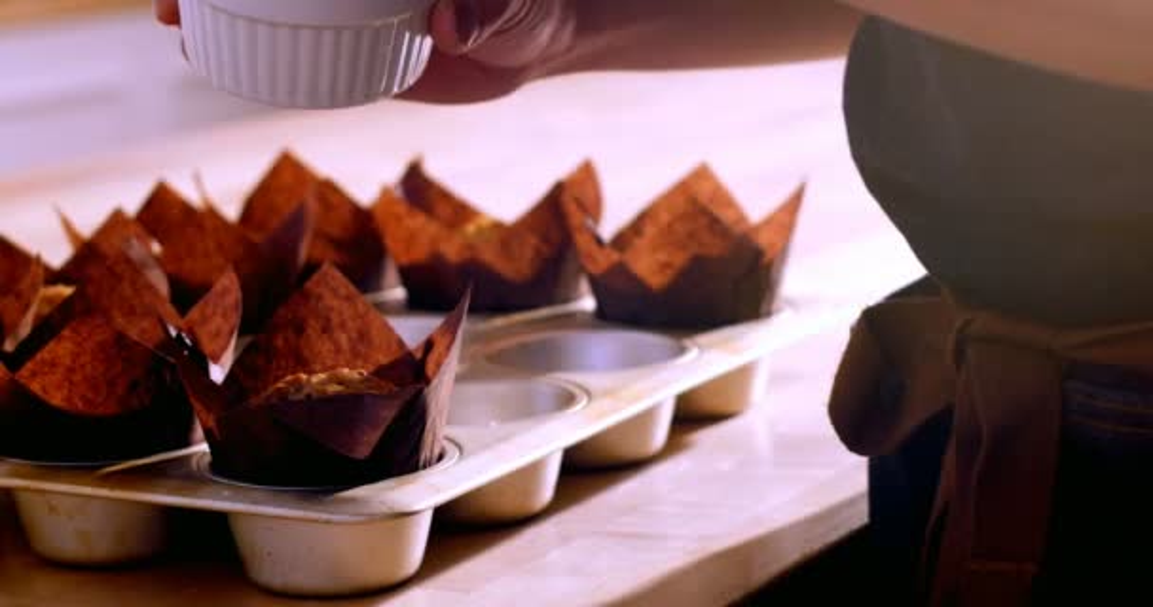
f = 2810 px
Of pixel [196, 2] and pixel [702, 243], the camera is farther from pixel [702, 243].
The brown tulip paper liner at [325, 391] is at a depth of 0.908 m.
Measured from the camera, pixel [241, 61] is 0.875 m away.
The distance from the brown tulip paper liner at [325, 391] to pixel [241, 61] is 0.111 m.
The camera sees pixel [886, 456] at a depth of 1.002 m.
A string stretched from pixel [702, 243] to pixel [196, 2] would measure 0.312 m.
